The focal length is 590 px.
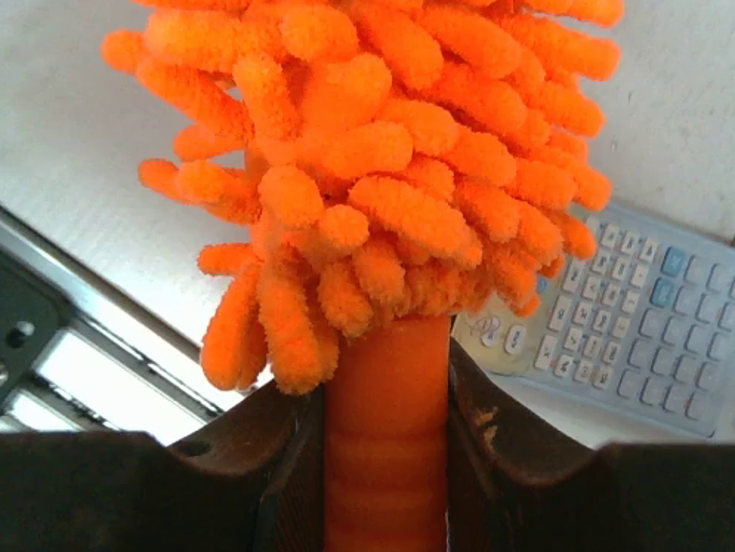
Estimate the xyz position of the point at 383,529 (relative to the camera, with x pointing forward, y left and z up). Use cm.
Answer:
(9.9, -0.3, -4.3)

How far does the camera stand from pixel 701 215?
0.797 feet

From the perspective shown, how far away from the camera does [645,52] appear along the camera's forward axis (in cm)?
23.6

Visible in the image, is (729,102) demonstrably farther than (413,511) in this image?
Yes

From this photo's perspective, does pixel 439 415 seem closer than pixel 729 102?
Yes

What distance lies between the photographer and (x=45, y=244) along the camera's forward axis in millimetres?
229

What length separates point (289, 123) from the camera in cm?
9.1

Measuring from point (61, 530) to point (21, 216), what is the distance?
22.8 cm

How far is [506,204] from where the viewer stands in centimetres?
9.2

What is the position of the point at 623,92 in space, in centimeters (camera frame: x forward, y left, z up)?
(23.7, -10.6, 7.6)

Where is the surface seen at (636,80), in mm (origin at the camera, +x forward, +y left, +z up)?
(237, -112, 81)

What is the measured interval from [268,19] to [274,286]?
40 mm

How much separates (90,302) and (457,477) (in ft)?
0.613

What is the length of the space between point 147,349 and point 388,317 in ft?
0.547

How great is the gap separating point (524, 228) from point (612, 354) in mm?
155

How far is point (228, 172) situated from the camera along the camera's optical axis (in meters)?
0.104

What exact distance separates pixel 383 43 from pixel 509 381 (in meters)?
0.176

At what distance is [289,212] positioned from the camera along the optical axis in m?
0.083

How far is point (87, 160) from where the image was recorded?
22.6 cm

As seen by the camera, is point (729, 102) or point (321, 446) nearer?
point (321, 446)

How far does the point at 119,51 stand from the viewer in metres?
0.095
